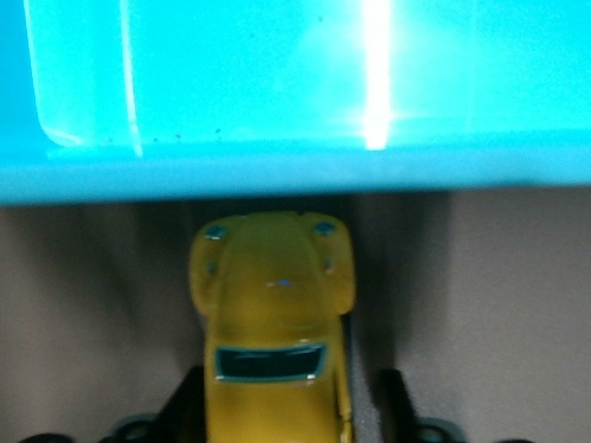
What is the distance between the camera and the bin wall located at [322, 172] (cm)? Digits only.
14.0
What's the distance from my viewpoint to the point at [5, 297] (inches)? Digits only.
6.3
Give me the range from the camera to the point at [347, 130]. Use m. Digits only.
0.145
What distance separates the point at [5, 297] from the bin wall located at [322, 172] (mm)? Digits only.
115
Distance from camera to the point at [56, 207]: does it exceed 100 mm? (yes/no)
Yes.
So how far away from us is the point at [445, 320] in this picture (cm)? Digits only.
15.2
